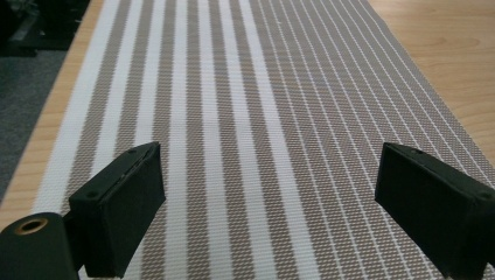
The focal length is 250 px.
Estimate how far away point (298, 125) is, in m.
0.188
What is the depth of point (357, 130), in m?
0.192
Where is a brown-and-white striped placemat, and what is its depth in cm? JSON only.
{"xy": [270, 86], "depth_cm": 20.8}
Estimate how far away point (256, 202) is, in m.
0.151
